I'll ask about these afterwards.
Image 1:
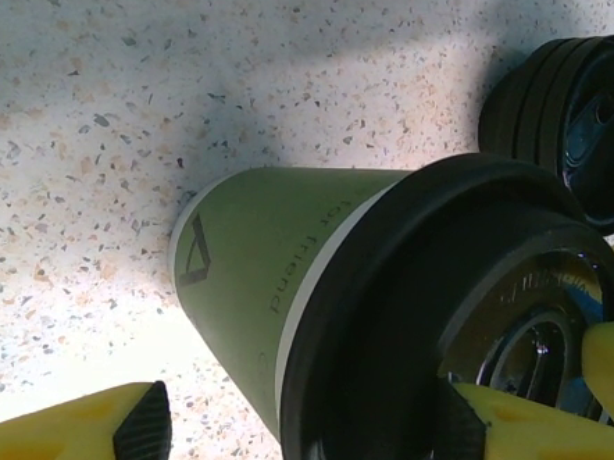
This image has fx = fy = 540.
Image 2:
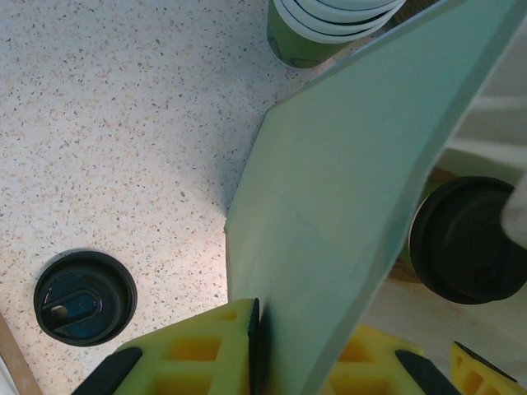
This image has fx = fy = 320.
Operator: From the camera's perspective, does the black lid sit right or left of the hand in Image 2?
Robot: left
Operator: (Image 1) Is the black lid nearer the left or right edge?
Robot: right
